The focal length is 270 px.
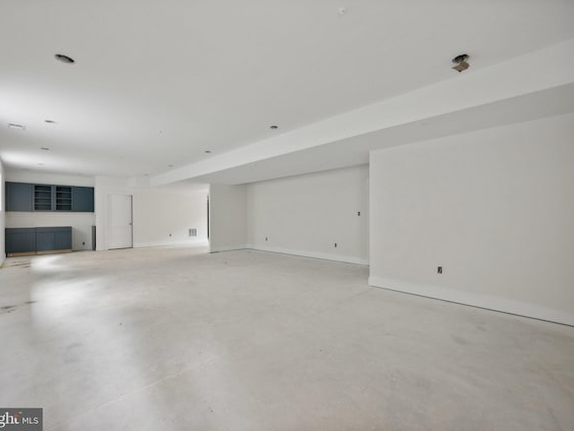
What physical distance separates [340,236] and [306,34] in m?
5.15

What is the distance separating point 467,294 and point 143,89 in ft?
15.4

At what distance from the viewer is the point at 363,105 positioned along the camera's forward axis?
11.4 feet

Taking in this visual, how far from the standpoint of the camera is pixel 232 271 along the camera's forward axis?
19.0ft

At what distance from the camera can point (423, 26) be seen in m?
2.00

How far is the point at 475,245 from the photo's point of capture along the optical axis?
3.52 m

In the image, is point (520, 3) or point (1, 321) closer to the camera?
point (520, 3)

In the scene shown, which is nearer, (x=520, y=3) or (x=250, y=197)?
(x=520, y=3)

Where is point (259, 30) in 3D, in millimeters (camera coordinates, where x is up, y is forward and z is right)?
(1398, 2085, -203)

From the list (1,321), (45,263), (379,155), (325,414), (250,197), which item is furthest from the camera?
(250,197)

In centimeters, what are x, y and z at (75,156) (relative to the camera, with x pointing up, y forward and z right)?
(134, 647, -487)

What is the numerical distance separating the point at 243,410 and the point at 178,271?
4.64m

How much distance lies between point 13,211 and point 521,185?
38.8 feet

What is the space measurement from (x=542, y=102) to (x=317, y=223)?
5.17m

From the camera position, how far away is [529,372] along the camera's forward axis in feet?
6.54

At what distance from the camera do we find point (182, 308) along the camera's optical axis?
137 inches

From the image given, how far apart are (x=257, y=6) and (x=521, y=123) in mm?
3267

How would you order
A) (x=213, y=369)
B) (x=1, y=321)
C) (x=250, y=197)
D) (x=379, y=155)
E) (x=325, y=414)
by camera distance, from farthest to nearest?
(x=250, y=197) → (x=379, y=155) → (x=1, y=321) → (x=213, y=369) → (x=325, y=414)

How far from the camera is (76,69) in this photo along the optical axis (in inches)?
105

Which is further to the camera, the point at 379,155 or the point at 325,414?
the point at 379,155

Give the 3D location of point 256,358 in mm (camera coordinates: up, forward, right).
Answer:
(-1175, 2253, -244)

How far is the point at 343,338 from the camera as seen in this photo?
8.51 feet

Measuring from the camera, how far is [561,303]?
115 inches
